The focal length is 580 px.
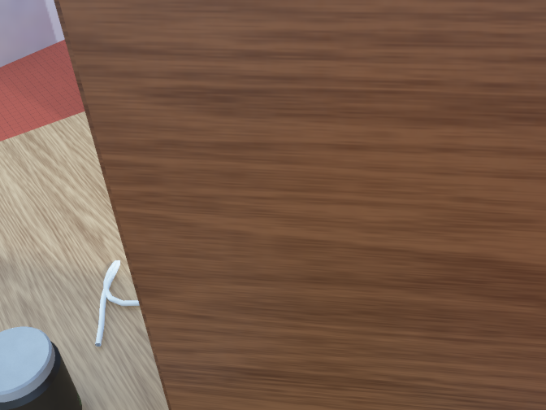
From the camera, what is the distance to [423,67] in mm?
250

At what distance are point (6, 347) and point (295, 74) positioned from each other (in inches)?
16.55

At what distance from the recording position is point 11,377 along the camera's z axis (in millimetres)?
510

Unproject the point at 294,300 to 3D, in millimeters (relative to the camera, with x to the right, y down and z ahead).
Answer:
(13, 59, 358)

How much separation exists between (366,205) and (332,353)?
13.0 centimetres

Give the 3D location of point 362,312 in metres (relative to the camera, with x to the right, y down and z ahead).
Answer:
(0.055, 0.066, 0.357)

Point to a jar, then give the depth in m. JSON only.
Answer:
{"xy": [21, 373], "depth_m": 0.513}

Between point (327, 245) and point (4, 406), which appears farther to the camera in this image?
point (4, 406)

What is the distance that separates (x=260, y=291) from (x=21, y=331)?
30.7 cm

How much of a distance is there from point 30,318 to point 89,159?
0.325 meters

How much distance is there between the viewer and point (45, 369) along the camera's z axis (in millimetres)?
521

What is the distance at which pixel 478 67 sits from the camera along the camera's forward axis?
0.247 meters

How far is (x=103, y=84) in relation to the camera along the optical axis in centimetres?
27.5

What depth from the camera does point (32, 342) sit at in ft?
1.767

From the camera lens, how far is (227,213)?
12.53 inches

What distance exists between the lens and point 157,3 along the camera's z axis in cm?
24.6
